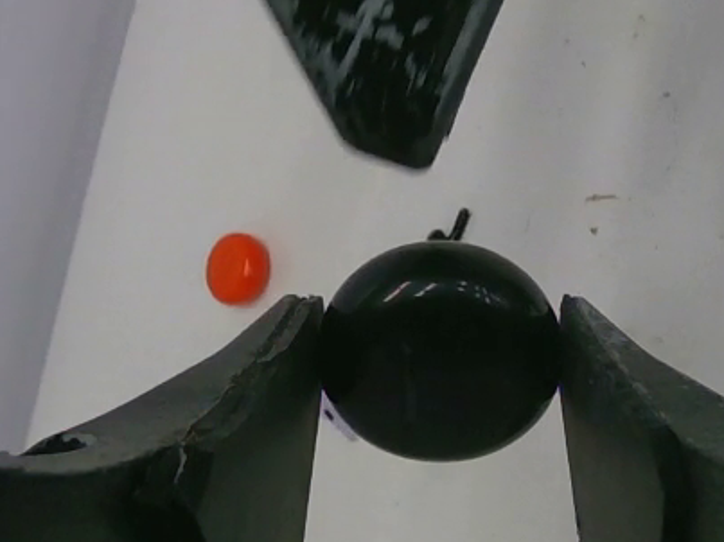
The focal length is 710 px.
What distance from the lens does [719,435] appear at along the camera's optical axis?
0.245ft

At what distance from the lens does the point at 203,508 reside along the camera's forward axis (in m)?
0.081

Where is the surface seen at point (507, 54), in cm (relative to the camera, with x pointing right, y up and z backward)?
(7.9, 11.8, -37.2)

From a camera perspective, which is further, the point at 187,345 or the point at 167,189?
the point at 167,189

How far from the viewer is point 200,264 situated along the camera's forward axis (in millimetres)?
528

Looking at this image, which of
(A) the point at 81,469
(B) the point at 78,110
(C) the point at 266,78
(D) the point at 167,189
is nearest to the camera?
(A) the point at 81,469

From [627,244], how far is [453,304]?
218 millimetres

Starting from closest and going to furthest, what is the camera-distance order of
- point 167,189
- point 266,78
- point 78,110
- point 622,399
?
point 622,399
point 266,78
point 167,189
point 78,110

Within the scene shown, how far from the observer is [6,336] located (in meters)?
0.650

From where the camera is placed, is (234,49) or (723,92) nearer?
(723,92)

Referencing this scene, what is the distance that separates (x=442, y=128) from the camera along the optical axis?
0.291 feet

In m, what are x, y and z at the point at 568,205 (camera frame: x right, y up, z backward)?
(0.103, 0.033, -0.341)

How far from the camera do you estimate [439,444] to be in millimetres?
141

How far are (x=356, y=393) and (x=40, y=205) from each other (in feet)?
1.894

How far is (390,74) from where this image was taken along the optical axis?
8.4 centimetres

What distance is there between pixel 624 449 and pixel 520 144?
0.291m

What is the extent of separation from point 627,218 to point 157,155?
391mm

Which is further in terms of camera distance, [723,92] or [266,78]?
[266,78]

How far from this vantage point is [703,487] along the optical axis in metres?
0.061

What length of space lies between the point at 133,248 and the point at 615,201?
40.0 centimetres

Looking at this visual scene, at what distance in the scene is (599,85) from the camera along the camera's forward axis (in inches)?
13.20

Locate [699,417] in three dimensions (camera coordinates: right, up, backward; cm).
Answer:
(4.0, -1.8, -8.1)

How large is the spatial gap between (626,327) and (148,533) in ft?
0.944
